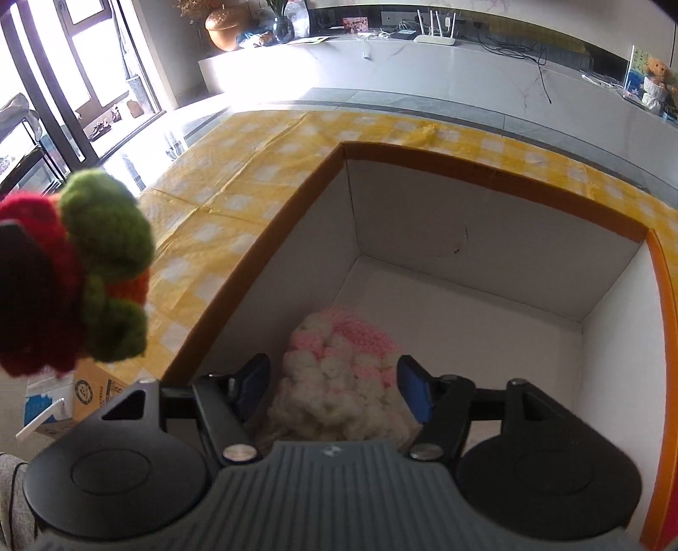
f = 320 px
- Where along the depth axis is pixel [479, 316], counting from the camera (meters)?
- The depth is 0.226m.
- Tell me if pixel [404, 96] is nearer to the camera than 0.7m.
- No
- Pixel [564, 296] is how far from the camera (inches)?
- I'd say 7.6in.
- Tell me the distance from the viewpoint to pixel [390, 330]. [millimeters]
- Roughly 232mm.
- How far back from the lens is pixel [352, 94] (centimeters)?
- Depth: 147.1cm.
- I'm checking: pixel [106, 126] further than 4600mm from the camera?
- No
